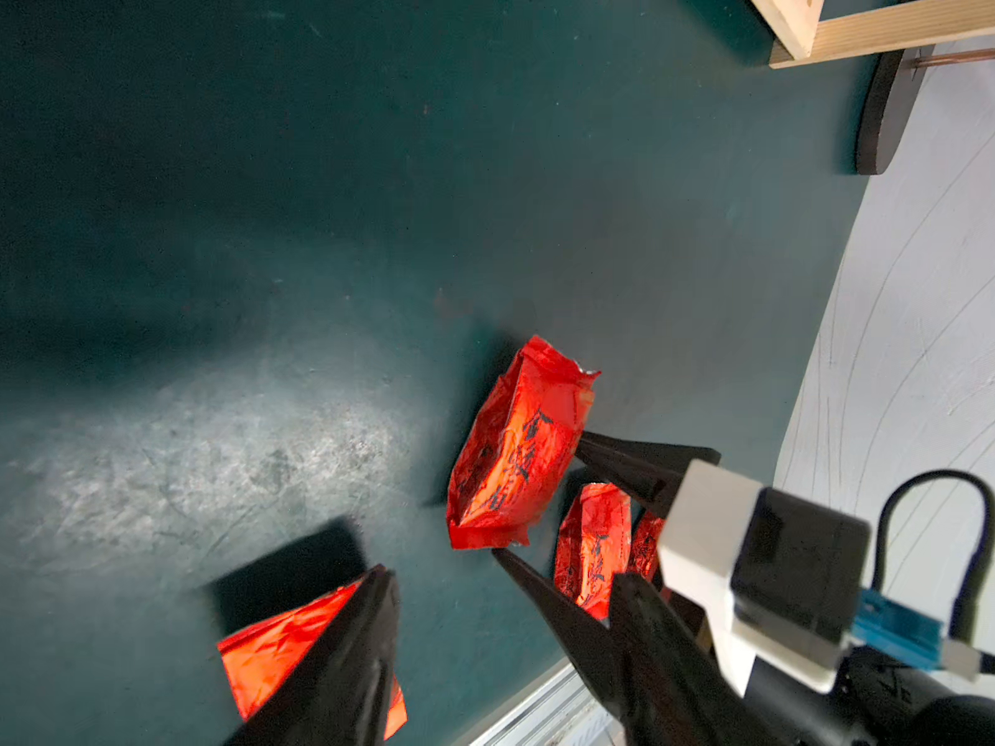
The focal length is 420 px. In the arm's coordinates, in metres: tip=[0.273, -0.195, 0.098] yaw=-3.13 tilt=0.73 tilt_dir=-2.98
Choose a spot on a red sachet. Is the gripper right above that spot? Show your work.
Red sachet: pixel (519, 449)
Where the gripper would land: (352, 438)
Offset right in the picture ~ 0.061 m
Offset up in the picture ~ -0.018 m
Picture right, in the arm's axes = (cos(yaw), sin(yaw)) = (cos(-3.13), sin(-3.13)) = (-1.000, -0.012)
Picture up, in the arm's axes = (-sin(yaw), cos(yaw)) = (0.012, -1.000)
Move = offset right * picture right + offset up * picture up = 0.061 * (-1.000, -0.012) + (-0.018) * (0.012, -1.000) = (-0.061, 0.017) m
New position = tip + move = (0.273, -0.195) + (-0.061, 0.017) = (0.212, -0.178) m
Length of the move = sqrt((-0.061)**2 + 0.017**2) = 0.063 m
Lined up (within 0.02 m)? 0.063 >= 0.02, so no
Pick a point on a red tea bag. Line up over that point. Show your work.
Red tea bag: pixel (262, 654)
Where the gripper would land: (352, 438)
Offset right in the picture ~ -0.044 m
Offset up in the picture ~ -0.054 m
Picture right, in the arm's axes = (cos(yaw), sin(yaw)) = (cos(-3.13), sin(-3.13)) = (-1.000, -0.012)
Picture up, in the arm's axes = (-sin(yaw), cos(yaw)) = (0.012, -1.000)
Move = offset right * picture right + offset up * picture up = -0.044 * (-1.000, -0.012) + (-0.054) * (0.012, -1.000) = (0.043, 0.055) m
New position = tip + move = (0.273, -0.195) + (0.043, 0.055) = (0.316, -0.140) m
Length of the move = sqrt(0.043**2 + 0.055**2) = 0.070 m
Lined up already (within 0.02 m)? 0.070 >= 0.02, so no
